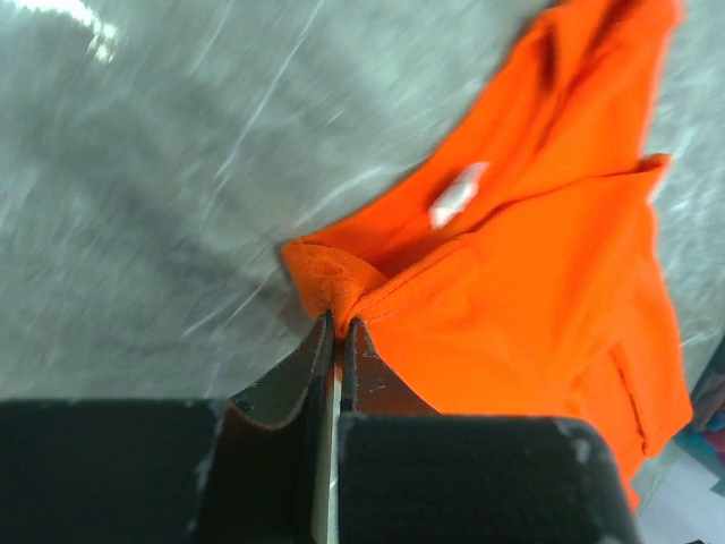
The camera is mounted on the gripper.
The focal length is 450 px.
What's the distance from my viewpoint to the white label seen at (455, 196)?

Around 19.6 cm.

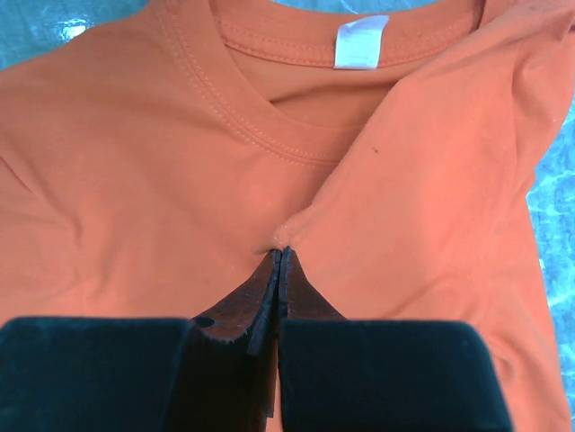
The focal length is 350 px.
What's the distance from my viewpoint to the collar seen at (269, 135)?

Around 19.8 cm.

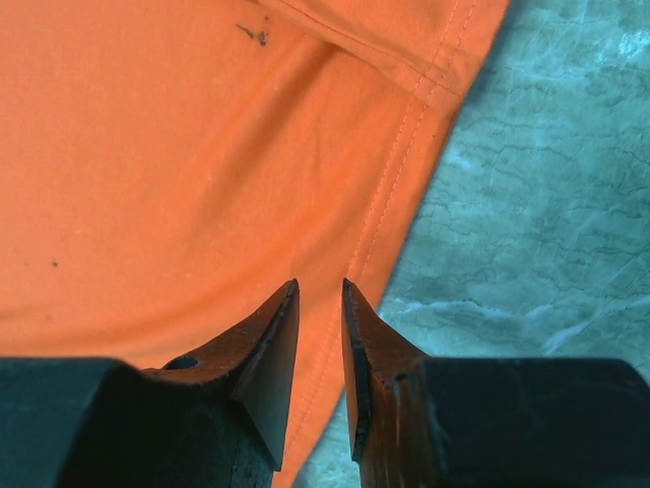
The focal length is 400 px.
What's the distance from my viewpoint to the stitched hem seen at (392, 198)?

Around 17.2 cm.

